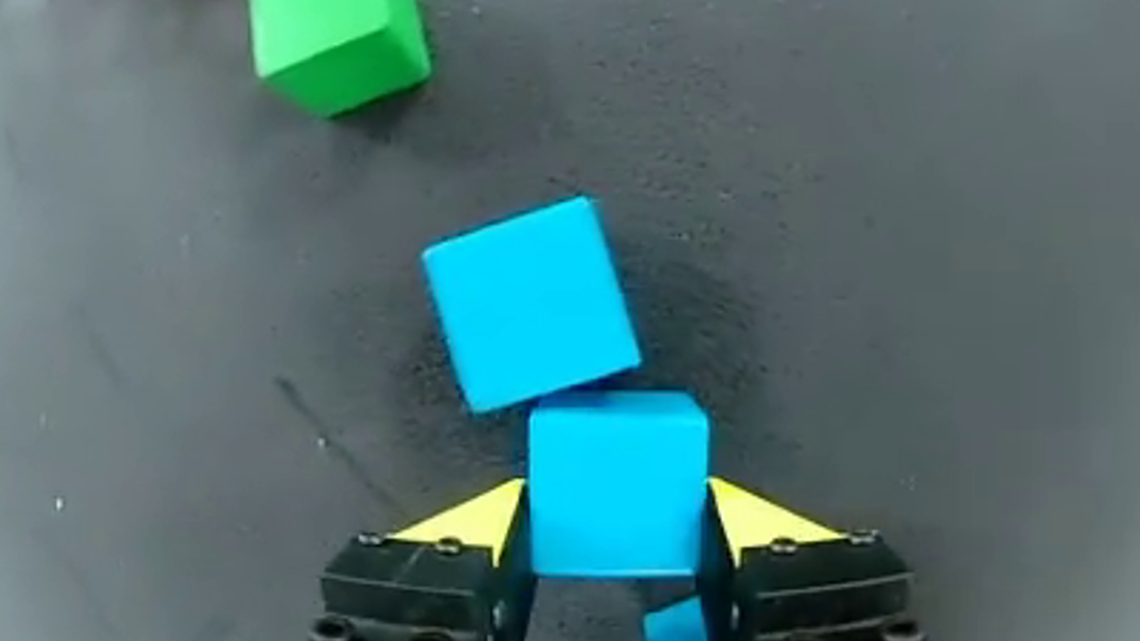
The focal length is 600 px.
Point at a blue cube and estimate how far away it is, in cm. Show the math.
Position in the image: (525, 292)
Endpoints: (447, 334), (614, 278)
Apparent span = sqrt((614 - 447)^2 + (334 - 278)^2) = 176 px
True span: about 3.1 cm
Depth = focal length * true span / apparent span = 600 * 3.1 / 176 = 10.6 cm
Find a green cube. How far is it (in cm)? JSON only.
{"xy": [337, 27], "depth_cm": 10.5}
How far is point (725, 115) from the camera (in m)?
0.134
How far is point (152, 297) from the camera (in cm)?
13.0
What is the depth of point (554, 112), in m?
0.134
